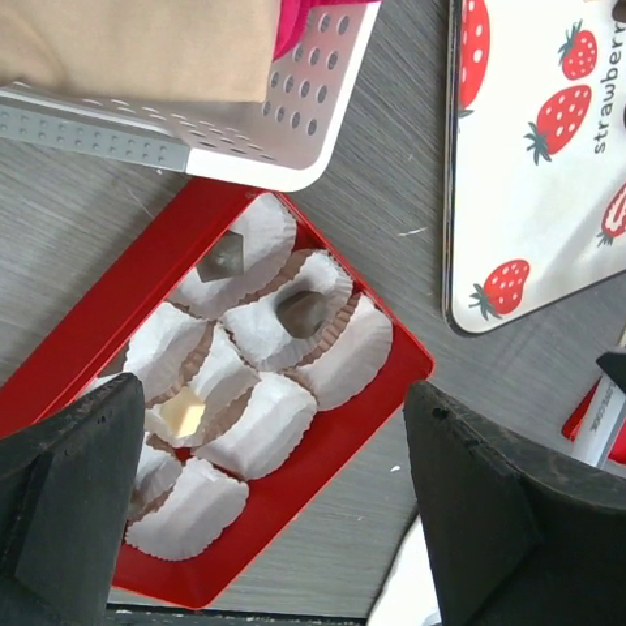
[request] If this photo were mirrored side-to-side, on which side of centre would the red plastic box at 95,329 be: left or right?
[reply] Right
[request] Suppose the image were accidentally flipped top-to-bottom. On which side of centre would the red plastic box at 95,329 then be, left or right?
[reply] Left
